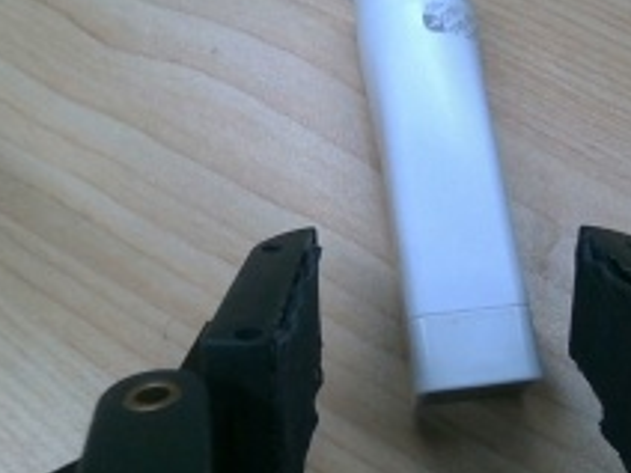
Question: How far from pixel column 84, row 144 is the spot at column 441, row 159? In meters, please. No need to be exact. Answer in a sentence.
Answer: From the spot at column 441, row 159 to pixel column 84, row 144 it is 0.08 m.

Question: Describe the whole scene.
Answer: A long, pale bluish-white object lies on a light wooden surface with visible grain. The dark jaws of a gripper are on either side of it, and the object has a seam near its closer end and a greyish round mark near its far end.

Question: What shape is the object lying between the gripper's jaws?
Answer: It is long and narrow, like a slim bar with a squared-off near end.

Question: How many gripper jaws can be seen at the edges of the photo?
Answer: Two jaws.

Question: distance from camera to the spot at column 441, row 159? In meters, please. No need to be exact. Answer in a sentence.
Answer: From where the picture was taken, the spot at column 441, row 159 is about 0.11 m away.

